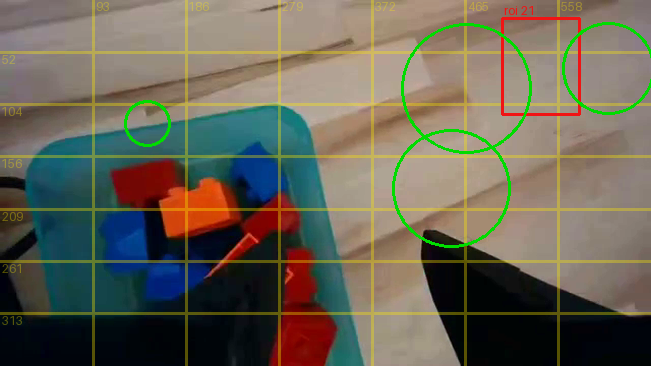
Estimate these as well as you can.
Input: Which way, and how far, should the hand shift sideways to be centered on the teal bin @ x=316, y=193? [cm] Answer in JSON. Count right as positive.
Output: {"right_cm": -1.6}
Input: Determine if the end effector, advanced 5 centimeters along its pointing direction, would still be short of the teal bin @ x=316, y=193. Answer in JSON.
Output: {"result": true}
